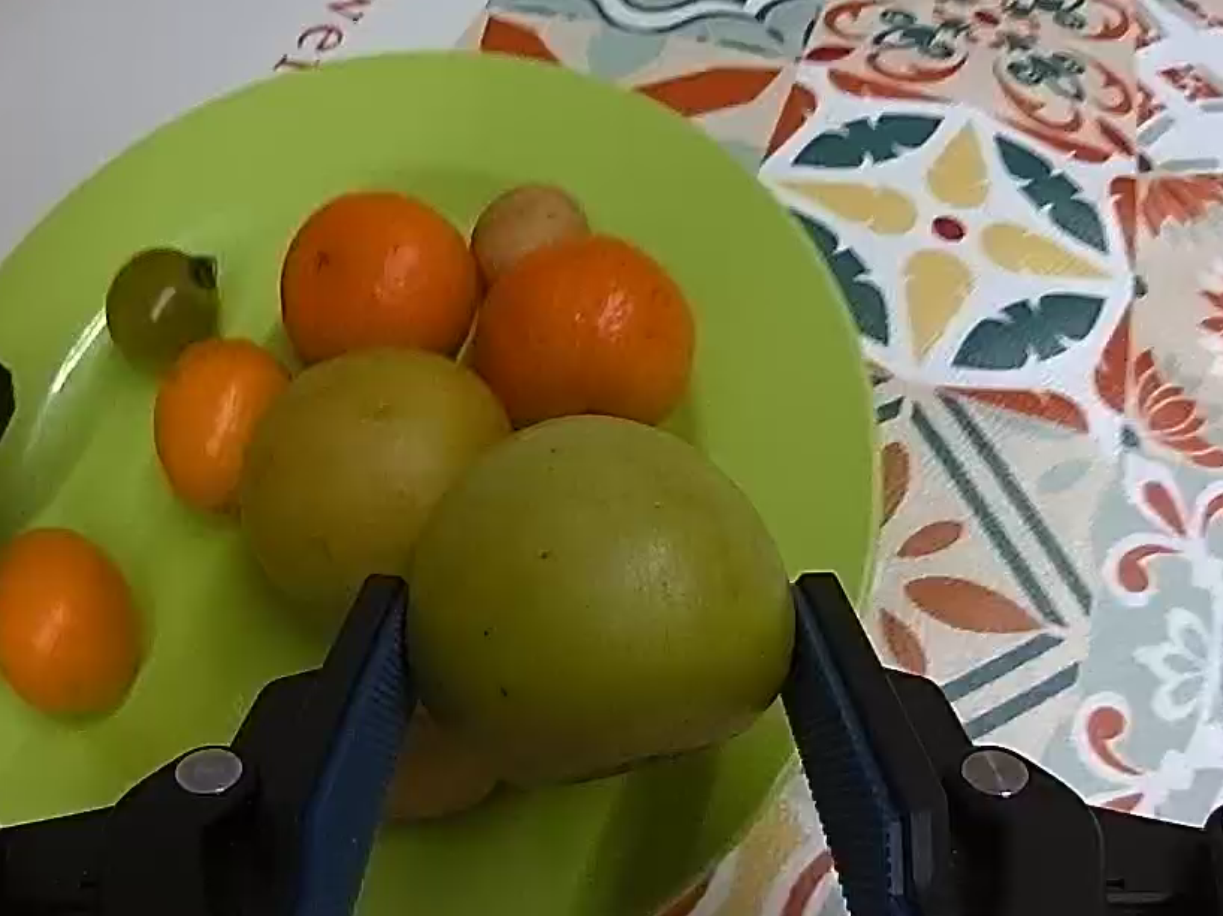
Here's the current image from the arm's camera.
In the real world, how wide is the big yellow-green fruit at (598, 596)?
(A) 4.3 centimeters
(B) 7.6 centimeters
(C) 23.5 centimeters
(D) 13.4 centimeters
A

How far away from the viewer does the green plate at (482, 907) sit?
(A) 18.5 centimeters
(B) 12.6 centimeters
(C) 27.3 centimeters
B

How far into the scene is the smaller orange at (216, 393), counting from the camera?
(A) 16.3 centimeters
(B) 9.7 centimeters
A

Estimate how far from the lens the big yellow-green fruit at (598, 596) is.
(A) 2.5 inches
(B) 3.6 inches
B

